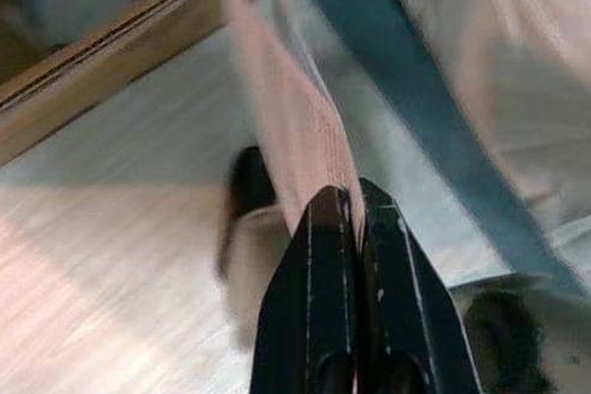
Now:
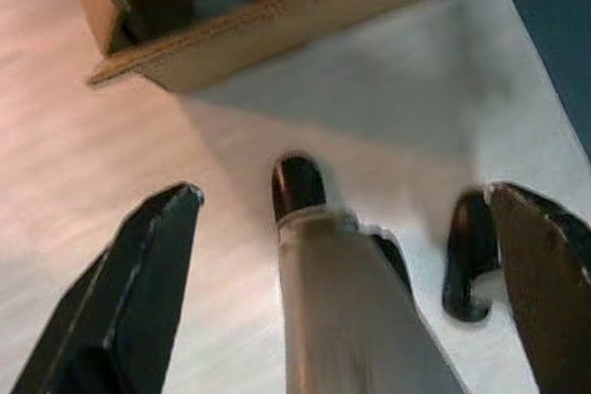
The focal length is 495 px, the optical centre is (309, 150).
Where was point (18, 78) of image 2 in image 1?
out of view
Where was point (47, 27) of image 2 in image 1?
out of view
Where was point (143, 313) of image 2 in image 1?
on the gripper
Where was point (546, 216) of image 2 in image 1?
on the gripper
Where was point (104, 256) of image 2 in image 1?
on the gripper
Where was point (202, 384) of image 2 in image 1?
out of view
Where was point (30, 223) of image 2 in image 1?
out of view
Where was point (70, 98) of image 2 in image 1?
out of view
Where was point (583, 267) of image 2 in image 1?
on the gripper
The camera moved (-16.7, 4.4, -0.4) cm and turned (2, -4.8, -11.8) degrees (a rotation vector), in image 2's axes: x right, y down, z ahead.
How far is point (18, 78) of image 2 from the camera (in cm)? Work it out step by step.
Same point in image 1: out of view, so can't triangulate
Estimated depth: about 61.3 cm
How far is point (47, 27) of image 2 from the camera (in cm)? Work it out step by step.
Same point in image 1: out of view, so can't triangulate
Estimated depth: about 61.7 cm
